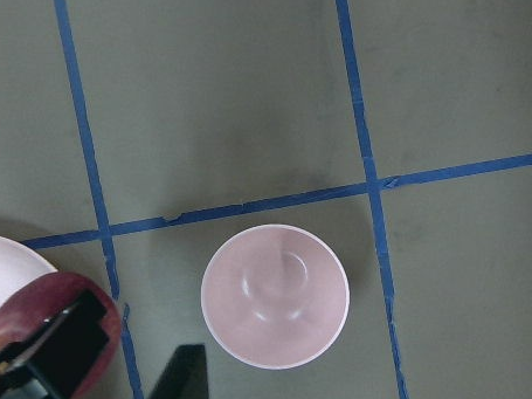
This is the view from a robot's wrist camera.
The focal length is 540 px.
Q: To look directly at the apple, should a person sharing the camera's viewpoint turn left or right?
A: left
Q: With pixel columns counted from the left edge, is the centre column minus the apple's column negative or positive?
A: positive
